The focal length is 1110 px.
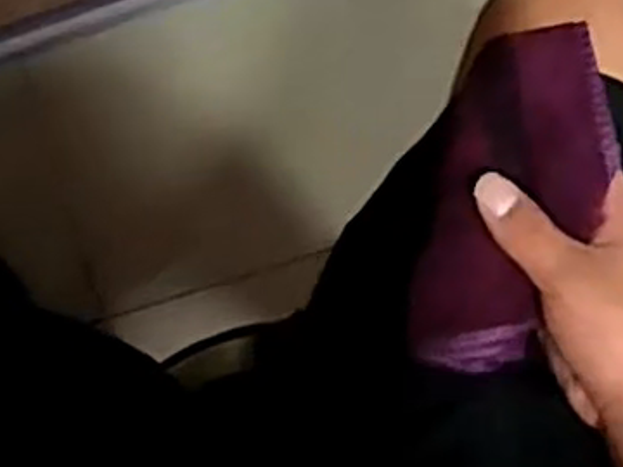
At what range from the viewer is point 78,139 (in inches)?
44.36

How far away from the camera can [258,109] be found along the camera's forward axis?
112.0 cm

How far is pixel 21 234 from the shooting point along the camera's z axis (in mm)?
1148

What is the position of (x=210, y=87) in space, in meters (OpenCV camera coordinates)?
(-0.100, -0.145, 1.113)

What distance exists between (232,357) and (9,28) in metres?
0.535

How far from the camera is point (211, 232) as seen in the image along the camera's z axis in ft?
3.768

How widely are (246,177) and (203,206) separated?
2.13 inches

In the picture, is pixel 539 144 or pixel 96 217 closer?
pixel 539 144

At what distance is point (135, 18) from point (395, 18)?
0.255 metres

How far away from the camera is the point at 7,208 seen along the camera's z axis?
114.2 cm

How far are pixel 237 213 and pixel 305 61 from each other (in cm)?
16.9

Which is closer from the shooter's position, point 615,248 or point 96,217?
point 615,248

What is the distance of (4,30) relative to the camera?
1068mm

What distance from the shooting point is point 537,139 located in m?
0.522

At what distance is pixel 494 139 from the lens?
52.7 centimetres

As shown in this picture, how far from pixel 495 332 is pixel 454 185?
0.242ft

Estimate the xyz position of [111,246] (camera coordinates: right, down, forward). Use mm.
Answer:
(-207, 14, 1154)

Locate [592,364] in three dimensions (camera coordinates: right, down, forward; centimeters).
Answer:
(12.8, 5.9, 50.2)

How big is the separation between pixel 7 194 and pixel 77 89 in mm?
132

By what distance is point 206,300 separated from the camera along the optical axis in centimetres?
116.2

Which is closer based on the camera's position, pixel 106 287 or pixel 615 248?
pixel 615 248
